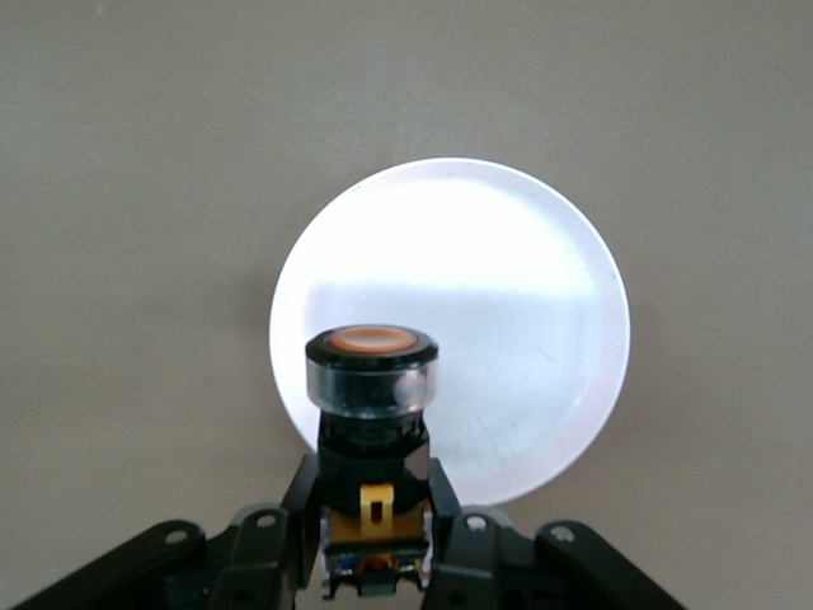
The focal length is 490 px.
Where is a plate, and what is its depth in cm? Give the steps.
Location: (464, 250)
Edges: (286, 261), (621, 385)
Span in pixels = √((621 − 286)² + (385 − 261)²) = 357 px
Physical span ≈ 18.4 cm
Distance = focal length × physical span ÷ span in pixels = 490 × 18.4 ÷ 357 = 25.3 cm
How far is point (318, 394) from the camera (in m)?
0.132
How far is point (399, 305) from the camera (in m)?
0.261
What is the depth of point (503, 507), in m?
0.286
